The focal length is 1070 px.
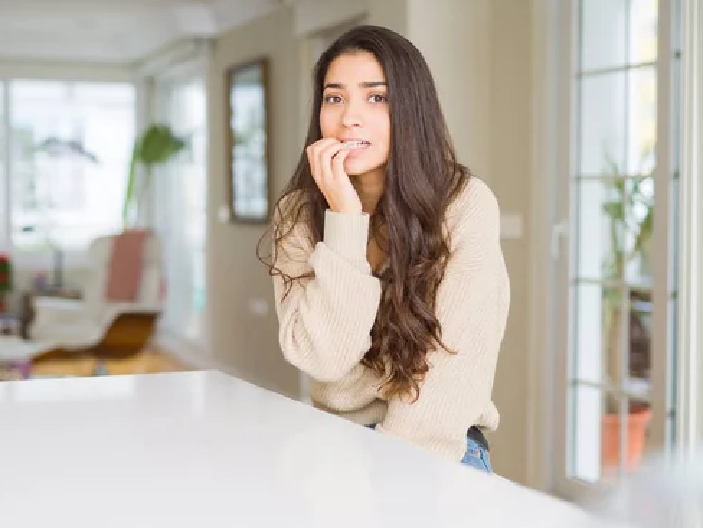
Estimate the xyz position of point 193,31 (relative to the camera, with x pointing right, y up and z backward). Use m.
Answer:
(-1.09, 1.61, -7.43)

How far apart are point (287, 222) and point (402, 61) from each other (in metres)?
0.34

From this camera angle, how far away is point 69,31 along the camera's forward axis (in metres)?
9.14

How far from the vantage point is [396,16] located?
13.8 feet

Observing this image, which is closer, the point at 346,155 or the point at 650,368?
the point at 346,155

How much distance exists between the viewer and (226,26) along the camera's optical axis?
722cm

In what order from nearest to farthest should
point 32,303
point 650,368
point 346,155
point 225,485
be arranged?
point 225,485
point 346,155
point 650,368
point 32,303

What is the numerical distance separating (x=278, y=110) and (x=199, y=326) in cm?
264

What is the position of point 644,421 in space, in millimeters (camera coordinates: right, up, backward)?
(1005, -541, -3705)

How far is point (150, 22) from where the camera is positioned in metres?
8.47

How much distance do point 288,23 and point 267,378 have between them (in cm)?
215

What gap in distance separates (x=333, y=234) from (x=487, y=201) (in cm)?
24

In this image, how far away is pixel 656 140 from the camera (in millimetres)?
3523

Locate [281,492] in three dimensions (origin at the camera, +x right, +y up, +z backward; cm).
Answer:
(-5, -18, -84)

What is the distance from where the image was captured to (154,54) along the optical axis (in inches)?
353

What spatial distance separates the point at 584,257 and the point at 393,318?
2575 millimetres

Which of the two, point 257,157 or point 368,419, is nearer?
point 368,419

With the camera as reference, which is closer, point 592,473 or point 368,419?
point 368,419

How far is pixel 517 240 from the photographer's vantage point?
416 centimetres

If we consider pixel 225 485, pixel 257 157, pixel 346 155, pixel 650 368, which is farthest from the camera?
pixel 257 157

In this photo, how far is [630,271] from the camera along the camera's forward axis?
3.75 meters

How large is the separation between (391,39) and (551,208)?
2.56 m

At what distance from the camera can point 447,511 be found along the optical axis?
2.54 feet
